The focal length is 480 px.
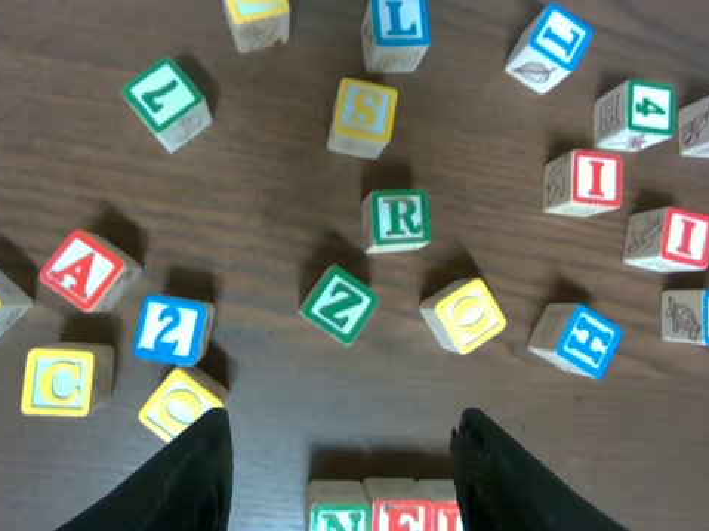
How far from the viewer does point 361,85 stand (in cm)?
24.8

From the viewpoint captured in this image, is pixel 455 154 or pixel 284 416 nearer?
pixel 284 416

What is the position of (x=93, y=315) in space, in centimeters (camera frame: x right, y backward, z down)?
(-13.7, -24.8, 2.7)

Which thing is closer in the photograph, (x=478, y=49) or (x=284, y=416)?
(x=284, y=416)

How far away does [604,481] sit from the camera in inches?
11.24

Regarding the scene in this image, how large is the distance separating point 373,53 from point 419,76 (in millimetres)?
38

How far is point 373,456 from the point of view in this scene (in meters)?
0.266

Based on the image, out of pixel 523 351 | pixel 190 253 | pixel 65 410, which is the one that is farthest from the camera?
pixel 523 351

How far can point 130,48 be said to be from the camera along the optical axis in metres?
0.261

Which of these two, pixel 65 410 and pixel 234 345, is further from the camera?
pixel 234 345

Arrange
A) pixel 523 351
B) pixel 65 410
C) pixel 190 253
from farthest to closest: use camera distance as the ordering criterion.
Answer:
pixel 523 351
pixel 190 253
pixel 65 410

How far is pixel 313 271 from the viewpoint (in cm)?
26.8

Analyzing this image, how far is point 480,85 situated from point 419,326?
149 mm

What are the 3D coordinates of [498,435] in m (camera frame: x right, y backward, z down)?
(0.024, -0.080, 0.028)

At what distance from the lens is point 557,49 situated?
26.8 centimetres

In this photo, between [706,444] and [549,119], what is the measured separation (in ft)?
0.725

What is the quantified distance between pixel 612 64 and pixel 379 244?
20.0cm

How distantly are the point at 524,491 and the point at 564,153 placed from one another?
0.275 metres

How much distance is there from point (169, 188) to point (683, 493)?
35.0cm

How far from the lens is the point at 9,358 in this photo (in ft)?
0.787

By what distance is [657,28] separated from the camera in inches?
12.37

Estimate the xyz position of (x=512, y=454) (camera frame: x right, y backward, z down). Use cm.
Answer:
(2.4, -7.3, 2.9)

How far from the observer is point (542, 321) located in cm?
28.2
